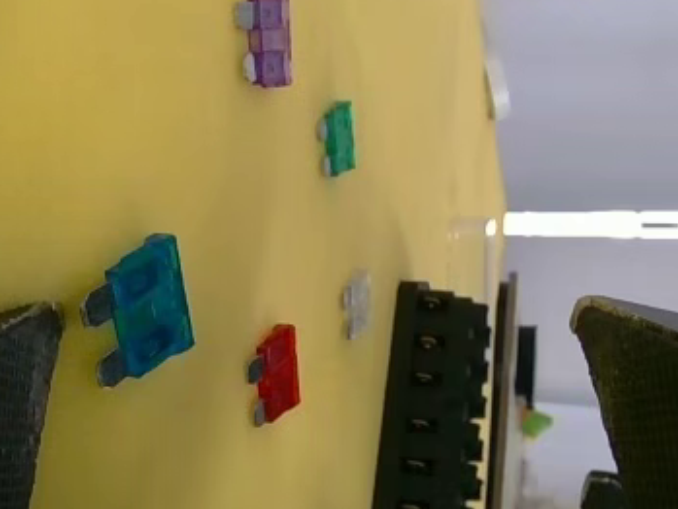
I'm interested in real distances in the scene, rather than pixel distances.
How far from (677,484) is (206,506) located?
0.258 feet

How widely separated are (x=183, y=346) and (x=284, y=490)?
0.072 m

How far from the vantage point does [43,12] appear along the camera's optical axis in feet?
0.285

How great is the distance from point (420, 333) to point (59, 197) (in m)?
0.207

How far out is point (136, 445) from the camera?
4.21 inches

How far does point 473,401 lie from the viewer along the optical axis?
0.284 m

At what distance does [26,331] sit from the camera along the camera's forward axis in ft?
0.249

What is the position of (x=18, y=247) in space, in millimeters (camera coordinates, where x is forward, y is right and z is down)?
(84, -38, -1)

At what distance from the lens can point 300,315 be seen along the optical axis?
0.179 metres

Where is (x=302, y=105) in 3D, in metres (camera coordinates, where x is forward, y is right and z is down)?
(0.178, -0.009, -0.035)

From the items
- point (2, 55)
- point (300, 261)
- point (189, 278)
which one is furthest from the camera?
point (300, 261)

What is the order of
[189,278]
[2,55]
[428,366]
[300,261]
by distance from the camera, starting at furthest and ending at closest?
[428,366] → [300,261] → [189,278] → [2,55]

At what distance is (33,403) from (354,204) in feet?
0.512

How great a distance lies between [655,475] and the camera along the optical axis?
0.085 metres

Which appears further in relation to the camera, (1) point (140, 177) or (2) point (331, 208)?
(2) point (331, 208)

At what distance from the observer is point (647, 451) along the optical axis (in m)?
0.087

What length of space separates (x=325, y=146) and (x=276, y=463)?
0.080 m

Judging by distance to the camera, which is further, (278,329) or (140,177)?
(278,329)

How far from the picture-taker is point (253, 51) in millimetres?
146

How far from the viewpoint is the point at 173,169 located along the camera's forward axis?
0.117 meters

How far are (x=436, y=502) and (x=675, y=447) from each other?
18.9cm

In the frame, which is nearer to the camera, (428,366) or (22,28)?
(22,28)

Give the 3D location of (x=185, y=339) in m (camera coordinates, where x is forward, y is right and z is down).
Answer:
(0.110, -0.023, 0.012)
